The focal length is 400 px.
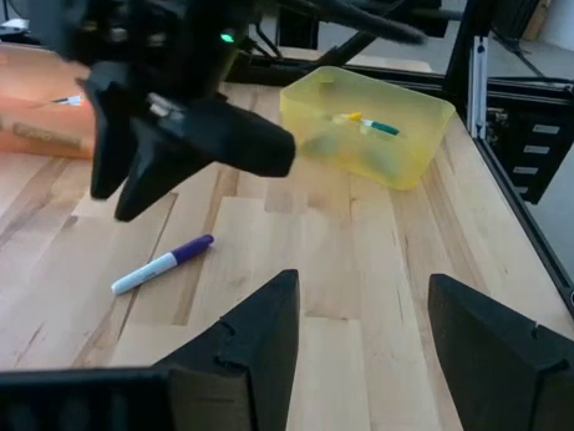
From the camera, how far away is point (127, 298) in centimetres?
32.4

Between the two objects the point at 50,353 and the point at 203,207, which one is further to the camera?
the point at 203,207

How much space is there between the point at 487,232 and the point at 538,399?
383 millimetres

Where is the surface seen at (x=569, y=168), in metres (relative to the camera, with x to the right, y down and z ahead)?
(1.687, -0.281, 2.226)

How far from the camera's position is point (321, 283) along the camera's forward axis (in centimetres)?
34.2

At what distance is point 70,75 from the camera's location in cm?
52.6

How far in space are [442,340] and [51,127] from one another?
1.510 ft

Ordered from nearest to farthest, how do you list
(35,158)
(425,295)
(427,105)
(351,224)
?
(425,295) < (351,224) < (35,158) < (427,105)

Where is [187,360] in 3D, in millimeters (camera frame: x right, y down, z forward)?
(-15, 22, 63)

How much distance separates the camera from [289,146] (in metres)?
0.238

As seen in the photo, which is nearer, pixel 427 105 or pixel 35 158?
pixel 35 158

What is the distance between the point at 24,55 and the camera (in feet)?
1.708

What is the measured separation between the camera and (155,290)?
0.330 meters

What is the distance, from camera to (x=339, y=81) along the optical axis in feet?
1.794

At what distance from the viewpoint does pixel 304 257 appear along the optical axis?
36.4 cm

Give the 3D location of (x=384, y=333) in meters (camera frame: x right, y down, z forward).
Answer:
(0.075, 0.091, 0.305)

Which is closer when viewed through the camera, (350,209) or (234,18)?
(234,18)

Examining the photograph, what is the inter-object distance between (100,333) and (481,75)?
1.894 ft

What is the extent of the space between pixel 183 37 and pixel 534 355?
224 millimetres

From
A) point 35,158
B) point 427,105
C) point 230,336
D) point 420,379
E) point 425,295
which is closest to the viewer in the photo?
point 230,336

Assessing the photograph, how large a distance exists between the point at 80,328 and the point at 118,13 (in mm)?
214

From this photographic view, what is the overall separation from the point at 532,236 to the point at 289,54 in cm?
51.1

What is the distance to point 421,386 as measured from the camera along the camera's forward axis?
272mm
